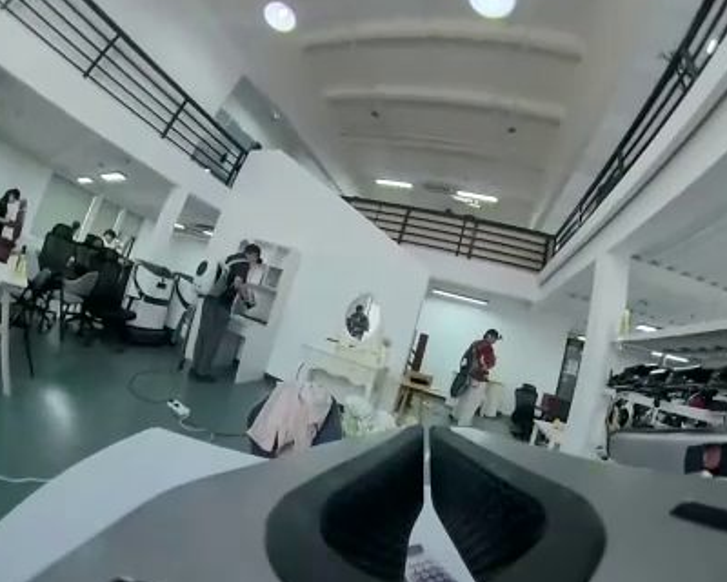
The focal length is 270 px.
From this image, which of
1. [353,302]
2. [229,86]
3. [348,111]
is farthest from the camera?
[348,111]

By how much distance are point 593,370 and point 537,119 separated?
538.2 centimetres

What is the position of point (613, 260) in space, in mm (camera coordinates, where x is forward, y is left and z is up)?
(1826, -2203, 287)

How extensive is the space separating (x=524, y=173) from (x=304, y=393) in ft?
24.646

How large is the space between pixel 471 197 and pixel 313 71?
17.618 ft

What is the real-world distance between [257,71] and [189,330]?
15.646 ft

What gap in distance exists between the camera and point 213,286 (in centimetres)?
287.7

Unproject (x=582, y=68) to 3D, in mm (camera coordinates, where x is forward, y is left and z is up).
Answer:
(3102, -3654, 4087)

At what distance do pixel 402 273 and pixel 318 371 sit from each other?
5.444ft

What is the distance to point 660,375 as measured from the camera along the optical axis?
1023 millimetres

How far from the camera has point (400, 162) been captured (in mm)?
7710

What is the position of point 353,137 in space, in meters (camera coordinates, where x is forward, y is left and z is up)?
(7.305, 0.398, 4.338)

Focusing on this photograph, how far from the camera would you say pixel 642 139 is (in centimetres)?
161.5

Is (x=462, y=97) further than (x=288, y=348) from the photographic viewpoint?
Yes

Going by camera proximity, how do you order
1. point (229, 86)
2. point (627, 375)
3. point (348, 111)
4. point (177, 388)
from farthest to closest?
point (348, 111) > point (229, 86) > point (177, 388) > point (627, 375)

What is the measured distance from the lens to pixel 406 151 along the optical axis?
717.3cm

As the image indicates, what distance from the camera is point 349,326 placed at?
3541 mm

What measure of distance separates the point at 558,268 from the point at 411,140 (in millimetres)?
5259

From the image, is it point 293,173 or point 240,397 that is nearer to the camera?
point 240,397

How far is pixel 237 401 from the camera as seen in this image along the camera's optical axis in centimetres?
274.4

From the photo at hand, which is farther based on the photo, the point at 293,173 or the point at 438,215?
the point at 438,215

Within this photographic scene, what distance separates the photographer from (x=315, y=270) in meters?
3.863

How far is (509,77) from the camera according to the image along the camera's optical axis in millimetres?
4034
